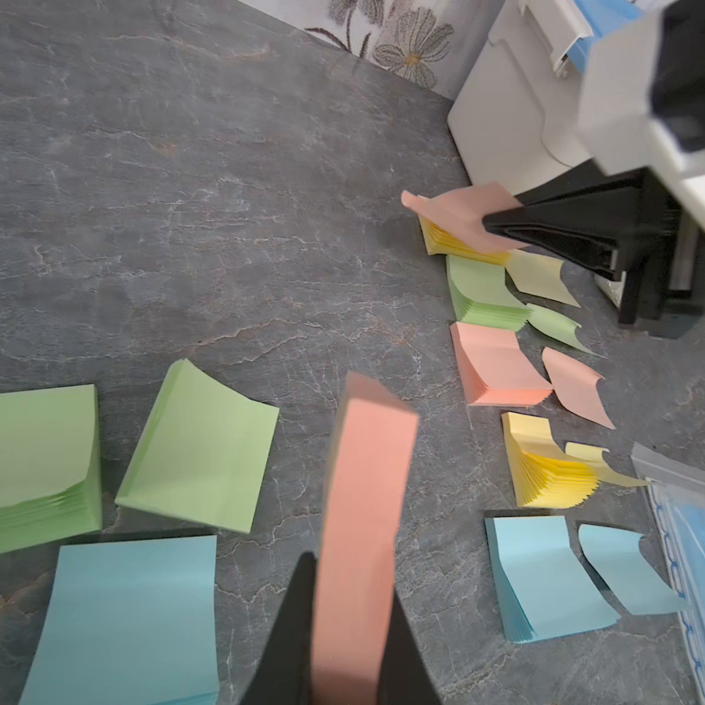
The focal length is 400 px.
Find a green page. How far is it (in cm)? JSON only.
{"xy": [195, 475], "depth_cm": 22.6}
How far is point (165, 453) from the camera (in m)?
0.21
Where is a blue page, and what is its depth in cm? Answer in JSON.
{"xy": [127, 642], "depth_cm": 18.8}
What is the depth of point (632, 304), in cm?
20.5
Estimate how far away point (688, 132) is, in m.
0.12
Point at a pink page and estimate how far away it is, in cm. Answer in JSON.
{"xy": [376, 427], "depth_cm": 6.0}
